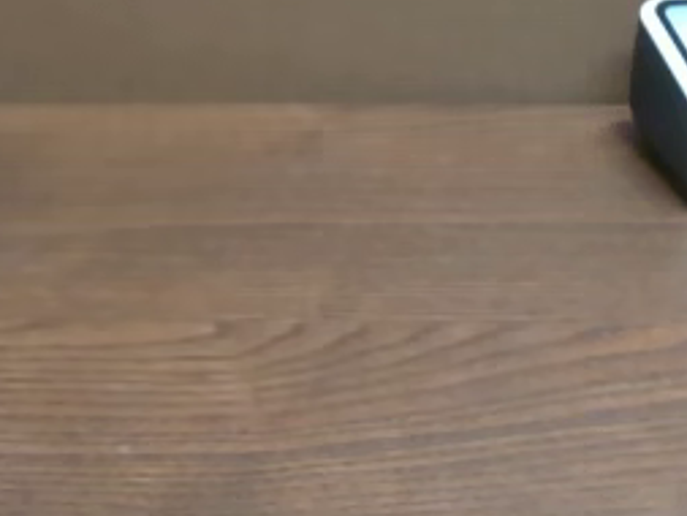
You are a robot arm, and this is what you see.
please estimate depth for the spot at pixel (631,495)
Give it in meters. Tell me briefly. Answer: Depth: 0.316 m.
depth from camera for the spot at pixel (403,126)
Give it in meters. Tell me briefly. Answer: Roughly 0.586 m.
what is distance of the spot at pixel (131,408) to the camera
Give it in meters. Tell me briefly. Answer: Roughly 0.367 m.
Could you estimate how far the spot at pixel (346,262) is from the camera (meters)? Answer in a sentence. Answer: The spot at pixel (346,262) sits about 0.450 m away.
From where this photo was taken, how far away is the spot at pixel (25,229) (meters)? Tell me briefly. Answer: Approximately 0.490 m.
